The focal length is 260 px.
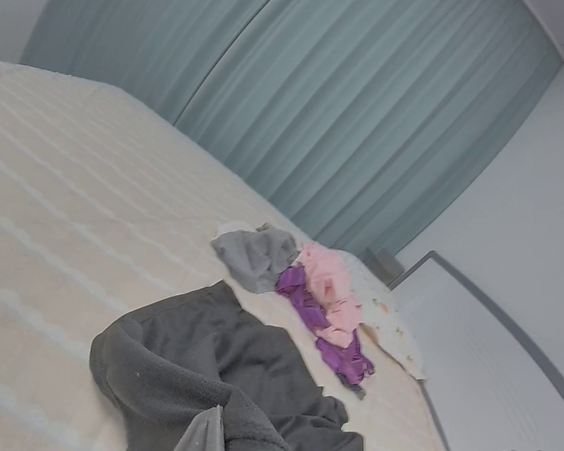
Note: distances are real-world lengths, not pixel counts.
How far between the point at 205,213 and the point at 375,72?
146.8 centimetres

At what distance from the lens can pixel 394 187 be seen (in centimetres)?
171.3

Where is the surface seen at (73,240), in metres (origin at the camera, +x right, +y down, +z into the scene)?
(-0.258, 0.007, 0.263)

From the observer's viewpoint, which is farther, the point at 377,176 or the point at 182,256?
the point at 377,176

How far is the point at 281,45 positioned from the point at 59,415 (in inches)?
72.35

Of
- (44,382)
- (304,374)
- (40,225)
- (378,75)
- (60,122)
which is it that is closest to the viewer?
(44,382)

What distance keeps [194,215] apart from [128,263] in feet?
0.925

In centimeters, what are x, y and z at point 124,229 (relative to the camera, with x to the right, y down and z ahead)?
(-23.9, -0.2, 35.5)

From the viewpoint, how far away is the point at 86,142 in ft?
1.580

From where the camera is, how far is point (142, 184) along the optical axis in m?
0.514

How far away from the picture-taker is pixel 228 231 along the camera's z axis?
0.582m

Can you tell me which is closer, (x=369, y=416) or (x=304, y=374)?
(x=304, y=374)

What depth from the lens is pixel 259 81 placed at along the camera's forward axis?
153.2cm

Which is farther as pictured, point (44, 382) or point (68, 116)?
point (68, 116)

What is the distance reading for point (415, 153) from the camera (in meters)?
1.645

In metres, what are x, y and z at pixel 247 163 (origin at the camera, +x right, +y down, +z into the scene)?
(-0.209, -0.394, 1.663)

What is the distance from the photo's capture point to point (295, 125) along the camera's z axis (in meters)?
1.604

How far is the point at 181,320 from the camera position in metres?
0.272

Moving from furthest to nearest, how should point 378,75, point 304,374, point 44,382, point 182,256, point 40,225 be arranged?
point 378,75 → point 182,256 → point 304,374 → point 40,225 → point 44,382

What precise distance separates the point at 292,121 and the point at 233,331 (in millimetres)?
1502

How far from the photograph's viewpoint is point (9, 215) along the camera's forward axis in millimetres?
209

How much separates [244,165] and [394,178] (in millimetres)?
961

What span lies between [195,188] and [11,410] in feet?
2.263
